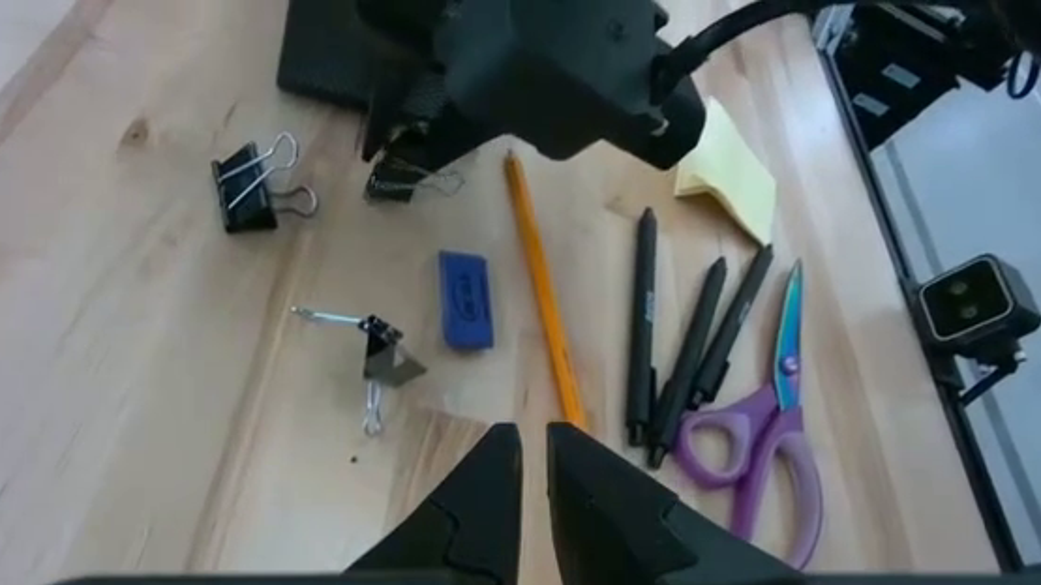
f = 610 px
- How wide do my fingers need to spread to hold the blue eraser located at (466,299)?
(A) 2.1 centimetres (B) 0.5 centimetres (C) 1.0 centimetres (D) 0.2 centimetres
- A
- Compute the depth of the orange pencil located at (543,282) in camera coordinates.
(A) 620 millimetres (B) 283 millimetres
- B
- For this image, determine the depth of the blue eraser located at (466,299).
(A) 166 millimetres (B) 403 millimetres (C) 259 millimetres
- C
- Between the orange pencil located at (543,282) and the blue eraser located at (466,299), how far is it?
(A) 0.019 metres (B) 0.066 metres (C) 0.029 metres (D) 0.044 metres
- D
